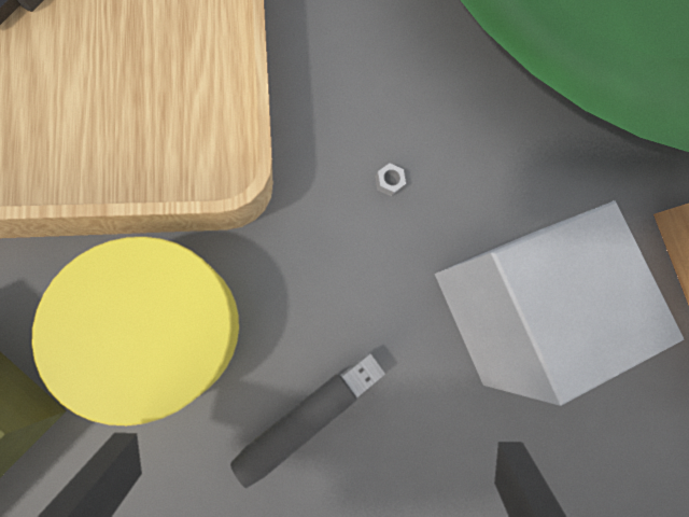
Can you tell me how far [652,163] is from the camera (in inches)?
6.87

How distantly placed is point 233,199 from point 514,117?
11.9 cm

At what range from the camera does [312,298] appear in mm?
143

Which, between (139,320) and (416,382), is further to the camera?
(416,382)

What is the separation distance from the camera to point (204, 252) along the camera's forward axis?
0.140 metres

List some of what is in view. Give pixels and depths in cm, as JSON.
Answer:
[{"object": "plug", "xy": [304, 421], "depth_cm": 12.5}, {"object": "cylinder", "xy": [134, 331], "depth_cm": 11.1}, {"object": "block", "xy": [560, 308], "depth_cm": 11.0}, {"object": "nut", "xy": [395, 173], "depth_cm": 15.2}]

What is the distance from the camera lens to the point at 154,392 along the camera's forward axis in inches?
4.29

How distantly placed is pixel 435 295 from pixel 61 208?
0.395 ft

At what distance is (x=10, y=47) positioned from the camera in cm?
13.9

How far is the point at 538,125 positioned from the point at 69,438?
201mm

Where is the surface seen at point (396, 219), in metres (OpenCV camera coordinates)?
(0.019, -0.015, 0.153)

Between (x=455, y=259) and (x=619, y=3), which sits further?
(x=619, y=3)

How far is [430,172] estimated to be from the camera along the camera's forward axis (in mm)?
158

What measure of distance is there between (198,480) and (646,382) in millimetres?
164

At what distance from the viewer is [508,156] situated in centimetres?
16.4

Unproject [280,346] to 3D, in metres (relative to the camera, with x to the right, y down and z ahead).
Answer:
(-0.022, 0.030, 0.138)

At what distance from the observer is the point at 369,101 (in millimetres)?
159

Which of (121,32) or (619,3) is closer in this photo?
(121,32)
